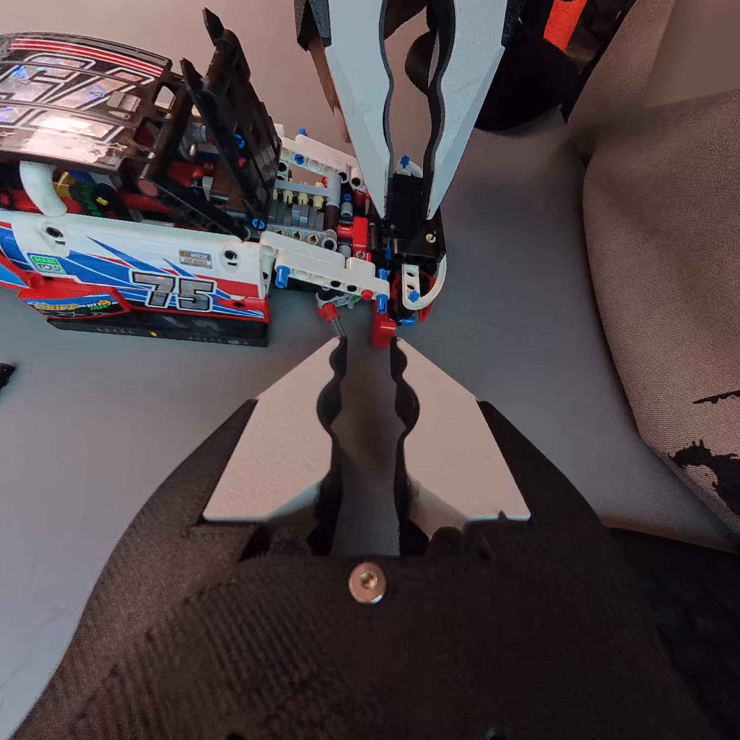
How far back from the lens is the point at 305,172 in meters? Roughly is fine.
0.18
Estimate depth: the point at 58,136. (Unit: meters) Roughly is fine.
0.10
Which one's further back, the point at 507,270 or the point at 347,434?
point at 507,270
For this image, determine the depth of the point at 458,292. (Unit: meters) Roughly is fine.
0.20
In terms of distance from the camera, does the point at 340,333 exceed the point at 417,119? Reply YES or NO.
NO.
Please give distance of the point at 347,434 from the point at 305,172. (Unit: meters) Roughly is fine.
0.15
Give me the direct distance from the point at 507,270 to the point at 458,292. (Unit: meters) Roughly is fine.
0.05
